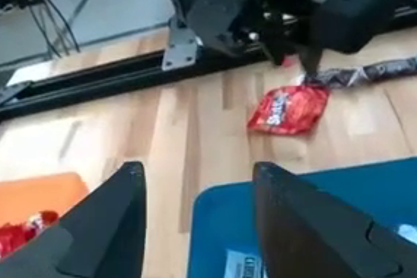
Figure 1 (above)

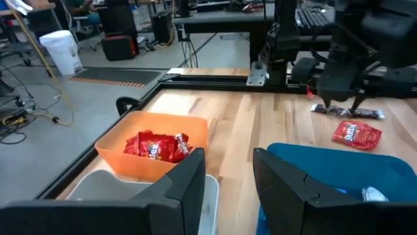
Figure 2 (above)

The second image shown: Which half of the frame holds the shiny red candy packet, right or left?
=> right
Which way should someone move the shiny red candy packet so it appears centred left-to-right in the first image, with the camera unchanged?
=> left
